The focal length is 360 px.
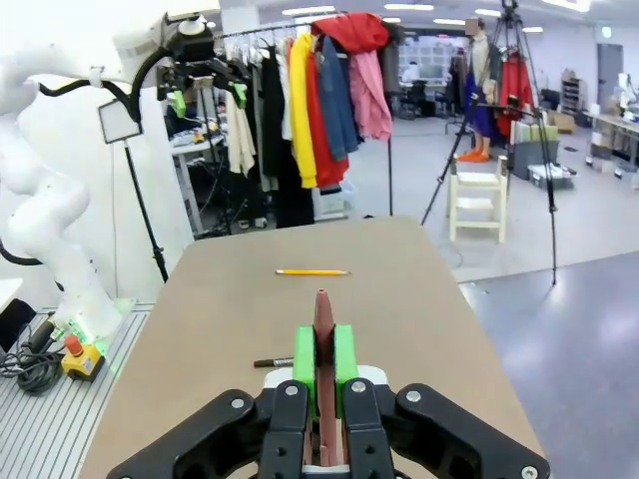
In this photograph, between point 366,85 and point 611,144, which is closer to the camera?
point 366,85

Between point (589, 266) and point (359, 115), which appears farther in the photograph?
point (589, 266)

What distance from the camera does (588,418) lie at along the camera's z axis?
1143 millimetres

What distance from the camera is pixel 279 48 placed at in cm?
168.0

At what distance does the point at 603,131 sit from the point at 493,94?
7.301 feet

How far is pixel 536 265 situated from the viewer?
2.170m

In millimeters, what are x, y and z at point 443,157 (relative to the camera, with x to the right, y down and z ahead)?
(1584, -1160, 4338)

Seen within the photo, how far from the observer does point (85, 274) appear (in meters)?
0.746

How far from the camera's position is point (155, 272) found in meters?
1.912

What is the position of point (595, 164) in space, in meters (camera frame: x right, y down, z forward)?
(3.648, -1.110, 3.703)

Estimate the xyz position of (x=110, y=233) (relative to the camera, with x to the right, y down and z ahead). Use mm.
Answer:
(-1034, -75, 1587)

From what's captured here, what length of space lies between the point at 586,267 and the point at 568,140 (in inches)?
156.42

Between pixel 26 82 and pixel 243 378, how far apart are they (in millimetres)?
831

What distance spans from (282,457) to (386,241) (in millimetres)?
757

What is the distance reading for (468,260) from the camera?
92.54 inches

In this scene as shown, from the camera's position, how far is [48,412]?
23.07 inches

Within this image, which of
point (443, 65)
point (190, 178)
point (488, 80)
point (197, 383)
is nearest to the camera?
point (197, 383)

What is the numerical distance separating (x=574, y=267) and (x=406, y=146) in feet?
10.936

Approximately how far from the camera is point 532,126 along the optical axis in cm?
345.1

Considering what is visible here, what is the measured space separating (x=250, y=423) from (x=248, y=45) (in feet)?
6.904

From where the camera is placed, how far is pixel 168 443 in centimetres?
8.0

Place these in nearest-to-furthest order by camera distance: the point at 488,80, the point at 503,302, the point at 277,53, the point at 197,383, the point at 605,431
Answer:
the point at 197,383 → the point at 605,431 → the point at 277,53 → the point at 503,302 → the point at 488,80

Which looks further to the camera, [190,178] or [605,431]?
[190,178]
